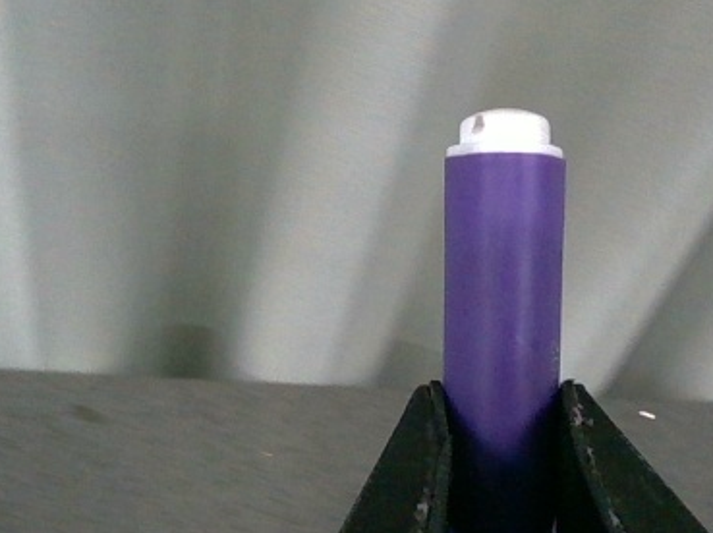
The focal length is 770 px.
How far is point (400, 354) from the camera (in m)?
0.460
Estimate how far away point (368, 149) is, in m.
0.330
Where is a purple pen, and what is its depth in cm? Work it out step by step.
Location: (507, 167)
Opposite edges: (451, 407), (554, 410)
Span in the image = √((554 - 451)² + (410 - 407)²) = 103 px
Real span ≈ 1.2 cm
Distance = focal length · real span / span in the image = 770 · 1.2 / 103 = 9.0 cm
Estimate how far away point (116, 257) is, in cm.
37.9
